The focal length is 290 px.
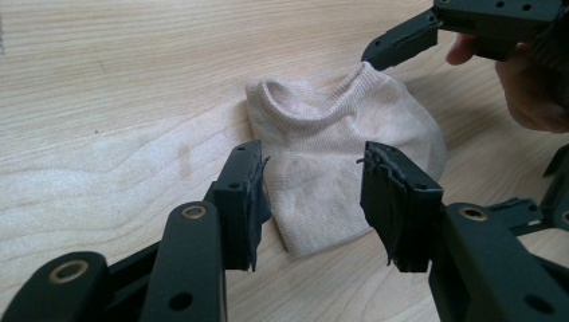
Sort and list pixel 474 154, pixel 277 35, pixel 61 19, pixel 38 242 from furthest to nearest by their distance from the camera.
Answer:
pixel 474 154, pixel 277 35, pixel 61 19, pixel 38 242

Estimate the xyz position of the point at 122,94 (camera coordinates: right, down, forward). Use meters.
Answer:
(-0.077, -0.032, 0.138)

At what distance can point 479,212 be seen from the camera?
6.8 cm

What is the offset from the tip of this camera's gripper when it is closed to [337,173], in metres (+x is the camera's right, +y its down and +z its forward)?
(0.014, 0.004, 0.022)

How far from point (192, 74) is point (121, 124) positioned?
0.044 metres

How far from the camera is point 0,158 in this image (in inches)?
4.57

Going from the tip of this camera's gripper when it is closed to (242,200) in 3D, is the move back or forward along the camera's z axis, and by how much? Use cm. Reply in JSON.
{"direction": "back", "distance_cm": 3.9}

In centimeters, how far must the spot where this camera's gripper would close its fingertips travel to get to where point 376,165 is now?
2.9

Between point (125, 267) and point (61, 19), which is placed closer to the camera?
point (125, 267)

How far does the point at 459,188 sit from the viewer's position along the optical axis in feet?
0.636

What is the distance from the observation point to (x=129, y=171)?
130 mm

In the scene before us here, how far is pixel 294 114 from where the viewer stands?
0.119 meters

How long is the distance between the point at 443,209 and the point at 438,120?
158 mm

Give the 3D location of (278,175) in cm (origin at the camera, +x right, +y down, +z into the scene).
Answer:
(-0.3, 0.6, 13.0)

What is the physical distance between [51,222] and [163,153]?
1.98 inches

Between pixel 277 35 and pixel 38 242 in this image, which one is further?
pixel 277 35

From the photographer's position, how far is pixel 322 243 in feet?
0.458

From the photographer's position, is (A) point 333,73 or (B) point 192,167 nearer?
(B) point 192,167

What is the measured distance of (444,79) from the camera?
22.0 cm

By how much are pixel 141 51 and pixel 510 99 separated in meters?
0.214

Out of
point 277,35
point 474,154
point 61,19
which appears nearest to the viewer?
point 61,19

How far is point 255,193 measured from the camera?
84 mm

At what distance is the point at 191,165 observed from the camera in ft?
0.459

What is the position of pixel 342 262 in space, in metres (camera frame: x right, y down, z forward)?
(0.030, 0.053, 0.151)

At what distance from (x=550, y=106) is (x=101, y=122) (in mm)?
232

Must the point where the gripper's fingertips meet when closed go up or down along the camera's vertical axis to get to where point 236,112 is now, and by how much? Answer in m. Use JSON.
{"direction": "up", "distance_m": 0.028}

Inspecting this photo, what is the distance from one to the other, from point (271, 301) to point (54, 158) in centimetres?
11.3
